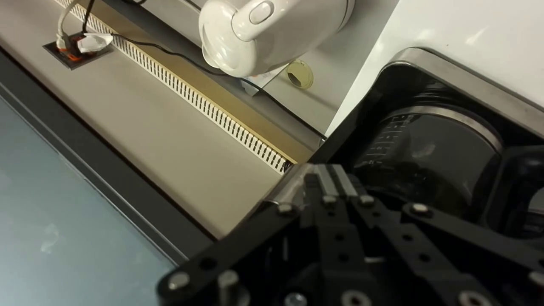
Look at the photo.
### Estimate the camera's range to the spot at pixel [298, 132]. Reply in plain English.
In camera coordinates, the spot at pixel [298, 132] has a depth of 0.732 m.

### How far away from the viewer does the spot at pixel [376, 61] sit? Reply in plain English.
Seen from the camera, the spot at pixel [376, 61] lies at a depth of 0.405 m.

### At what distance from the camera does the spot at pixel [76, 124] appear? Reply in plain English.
The distance from the camera to the spot at pixel [76, 124] is 0.732 m.

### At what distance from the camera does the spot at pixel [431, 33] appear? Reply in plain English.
The picture puts the spot at pixel [431, 33] at a depth of 0.345 m.

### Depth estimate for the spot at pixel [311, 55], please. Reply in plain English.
The range from the camera to the spot at pixel [311, 55] is 0.642 m.

